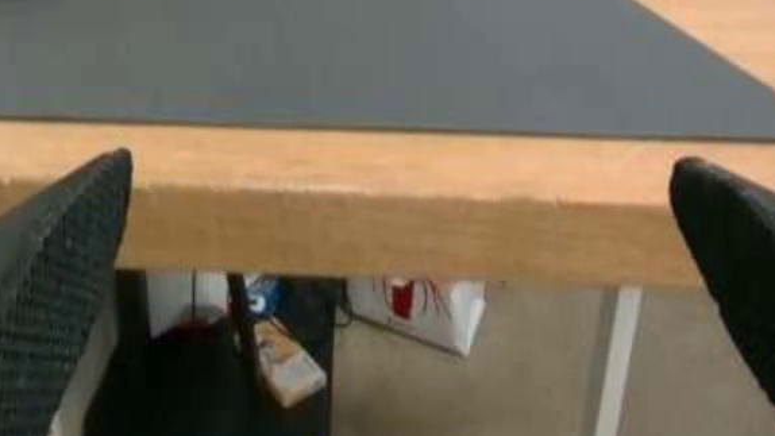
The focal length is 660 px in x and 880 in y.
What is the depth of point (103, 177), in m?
0.108
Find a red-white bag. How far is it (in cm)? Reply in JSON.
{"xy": [432, 311], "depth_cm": 144.5}
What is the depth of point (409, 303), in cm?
145.6
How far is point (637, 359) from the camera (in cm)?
144.3
